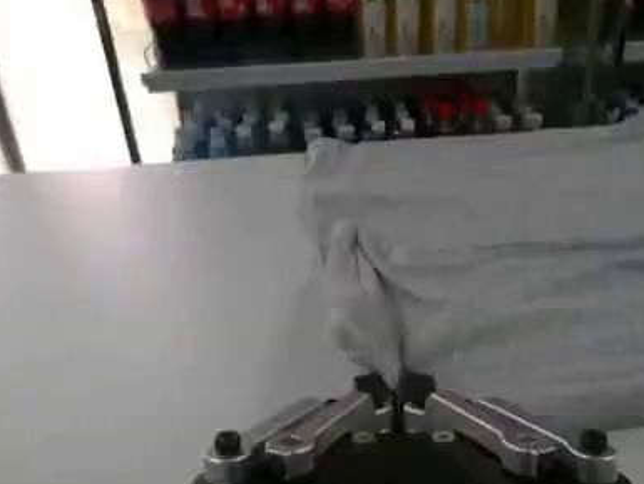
Of the surface at (x=114, y=449) and the surface at (x=320, y=344), which lies nearer to the camera? Tell me briefly.
=> The surface at (x=114, y=449).
Which sits in front relative to the camera, the surface at (x=621, y=44) or the surface at (x=469, y=382)? Tell me briefly.
=> Looks like the surface at (x=469, y=382).
Ranking the surface at (x=91, y=188) and the pinched cloth located at (x=362, y=310) by distance from the camera, which comes out farther? Answer in a sentence.
=> The more distant is the surface at (x=91, y=188).
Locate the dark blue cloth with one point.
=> I can't spot any dark blue cloth.
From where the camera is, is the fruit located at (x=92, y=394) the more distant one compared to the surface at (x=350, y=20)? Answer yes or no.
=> I can't tell, because I don't see any fruit.
